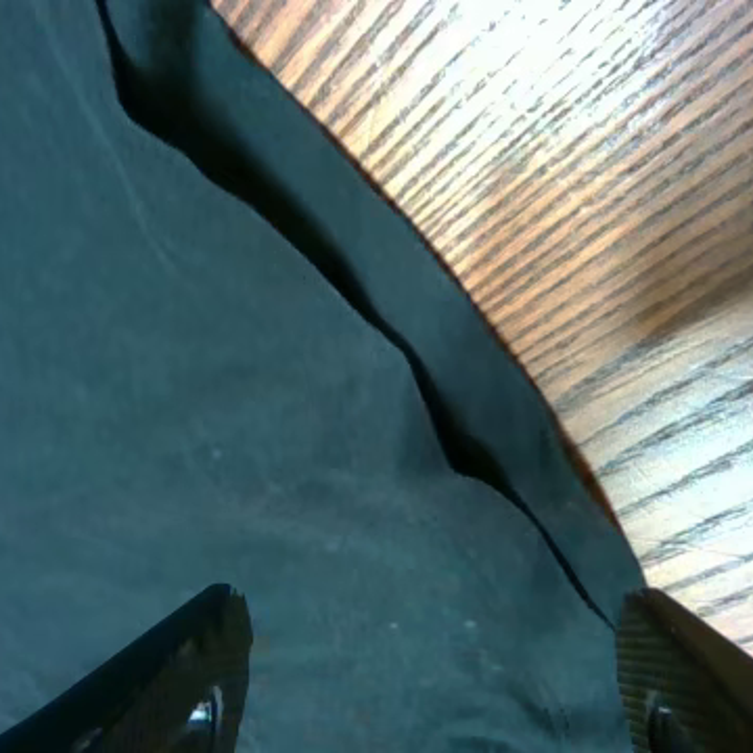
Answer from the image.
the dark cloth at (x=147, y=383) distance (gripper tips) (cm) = 10.3
